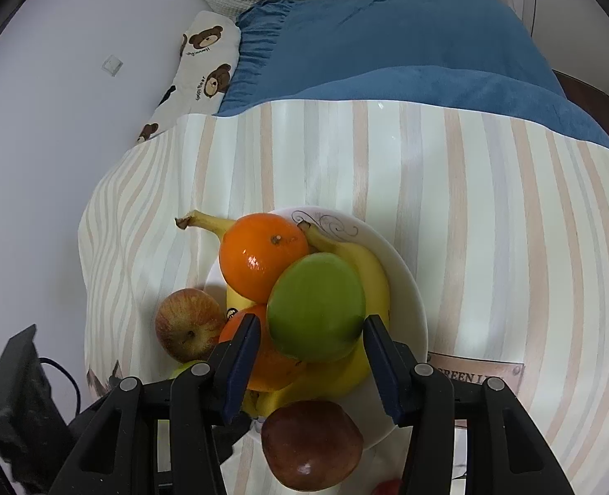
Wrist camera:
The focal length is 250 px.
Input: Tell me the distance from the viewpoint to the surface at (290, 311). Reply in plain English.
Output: 112 millimeters or so.
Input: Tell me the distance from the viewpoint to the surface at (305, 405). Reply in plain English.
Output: 131 millimeters or so.
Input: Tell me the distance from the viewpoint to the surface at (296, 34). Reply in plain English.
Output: 746 millimeters or so.
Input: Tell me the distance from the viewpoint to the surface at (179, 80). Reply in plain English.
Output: 824 millimeters or so.
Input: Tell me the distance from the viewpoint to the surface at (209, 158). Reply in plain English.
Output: 227 millimeters or so.
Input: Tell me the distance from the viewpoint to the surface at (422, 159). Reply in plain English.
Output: 169 millimeters or so.
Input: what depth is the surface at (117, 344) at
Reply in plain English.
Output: Its depth is about 247 millimeters.
